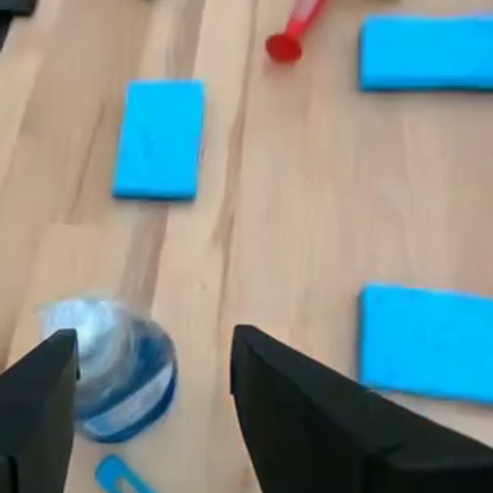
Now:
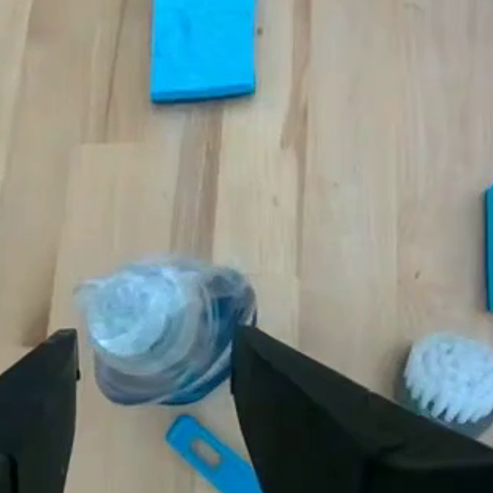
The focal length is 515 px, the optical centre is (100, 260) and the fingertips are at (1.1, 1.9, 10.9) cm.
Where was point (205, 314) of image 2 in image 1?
[127, 346]
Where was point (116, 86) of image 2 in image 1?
[85, 180]
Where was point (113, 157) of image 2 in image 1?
[76, 237]
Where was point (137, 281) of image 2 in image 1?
[80, 305]
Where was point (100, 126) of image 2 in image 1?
[68, 210]
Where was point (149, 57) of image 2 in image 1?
[115, 161]
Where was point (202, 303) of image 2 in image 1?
[126, 335]
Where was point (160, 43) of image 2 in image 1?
[125, 151]
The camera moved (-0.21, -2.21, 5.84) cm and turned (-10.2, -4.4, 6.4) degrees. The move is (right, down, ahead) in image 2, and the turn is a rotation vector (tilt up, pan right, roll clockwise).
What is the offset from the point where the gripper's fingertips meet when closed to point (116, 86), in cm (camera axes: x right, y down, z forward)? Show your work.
Match in image 1: (85, 180)
Lens distortion: small
Corrected for the turn = (85, 180) rotated by (10.2, 4.4, -6.4) degrees = (110, 83)
Parallax in x = 110 - 116 = -6 px, too small to triangulate
Estimated depth ≈ 33.3 cm
Right of the camera = (x - centre x) * depth / focal length = (116 - 100) * 33.3 / 515 = 1.0 cm
Down from the camera = (y - centre y) * depth / focal length = (86 - 260) * 33.3 / 515 = -11.3 cm
Offset = (right, down, depth) - fingertips = (1.0, -11.3, 33.3) - (1.1, 1.9, 10.9) = (-0.1, -13.2, 22.4) cm
Between the fingers? no
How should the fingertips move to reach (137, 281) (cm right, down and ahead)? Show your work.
Match in image 1: (80, 305)
Lens distortion: small
Corrected for the turn = (80, 305) rotated by (10.2, 4.4, -6.4) degrees = (120, 213)
Parallax in y = 213 - 281 = -68 px
Pixels from centre = 213 - 260 = -47 px
Depth = (focal length * move down - pixels from centre * move ahead) / parallax = (515 * (-2.21) - (-47) * 5.84) / (-68) = (-1138.15 - (-274.48)) / (-68) = -863.67 / (-68) = 12.7 cm
Right of the camera = (x - centre x) * depth / focal length = (137 - 100) * 12.7 / 515 = 0.9 cm
Down from the camera = (y - centre y) * depth / focal length = (281 - 260) * 12.7 / 515 = 0.5 cm
Offset = (right, down, depth) - fingertips = (0.9, 0.5, 12.7) - (1.1, 1.9, 10.9) = (-0.2, -1.4, 1.8) cm
Between the fingers? no
